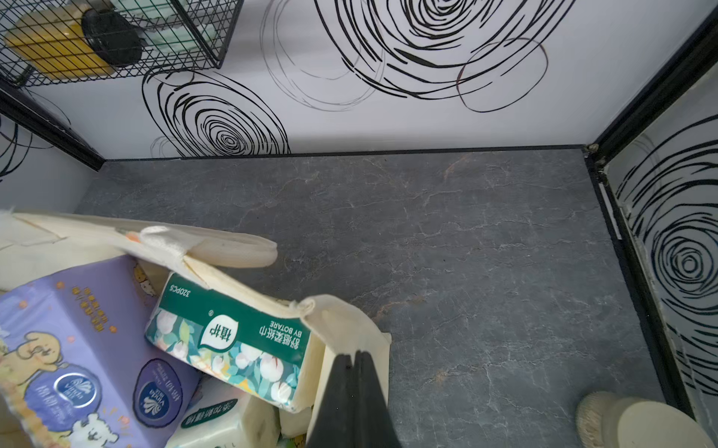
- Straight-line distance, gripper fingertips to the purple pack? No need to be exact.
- 0.21 meters from the fingertips.
